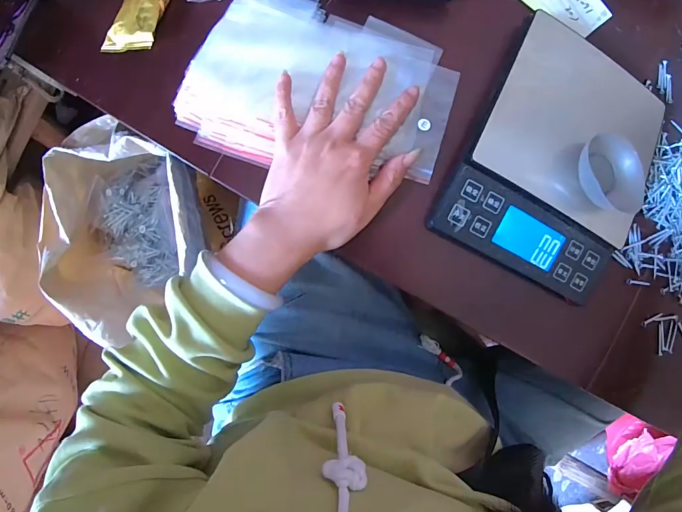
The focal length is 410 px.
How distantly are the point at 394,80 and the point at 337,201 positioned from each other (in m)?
0.12

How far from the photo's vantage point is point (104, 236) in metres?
0.53

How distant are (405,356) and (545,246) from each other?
0.17m

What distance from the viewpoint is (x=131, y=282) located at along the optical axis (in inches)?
18.64

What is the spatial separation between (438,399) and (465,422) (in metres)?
0.03

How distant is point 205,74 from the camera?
303 mm

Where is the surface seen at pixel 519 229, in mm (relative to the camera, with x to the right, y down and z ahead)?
(144, -21, 310)

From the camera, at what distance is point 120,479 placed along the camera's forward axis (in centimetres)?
18.2

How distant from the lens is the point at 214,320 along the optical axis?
0.876 ft

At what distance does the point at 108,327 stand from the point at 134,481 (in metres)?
0.26

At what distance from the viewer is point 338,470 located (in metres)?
0.21

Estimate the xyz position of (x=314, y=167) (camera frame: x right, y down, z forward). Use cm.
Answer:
(-1.9, -6.3, 28.9)

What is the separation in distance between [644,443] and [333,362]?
0.68m

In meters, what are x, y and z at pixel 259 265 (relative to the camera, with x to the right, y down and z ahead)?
(-0.056, 0.007, 0.276)

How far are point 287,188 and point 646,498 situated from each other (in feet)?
1.42

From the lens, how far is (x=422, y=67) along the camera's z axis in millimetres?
316

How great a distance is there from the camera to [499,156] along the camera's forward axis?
0.29 meters

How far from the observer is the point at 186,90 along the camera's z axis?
0.31 meters
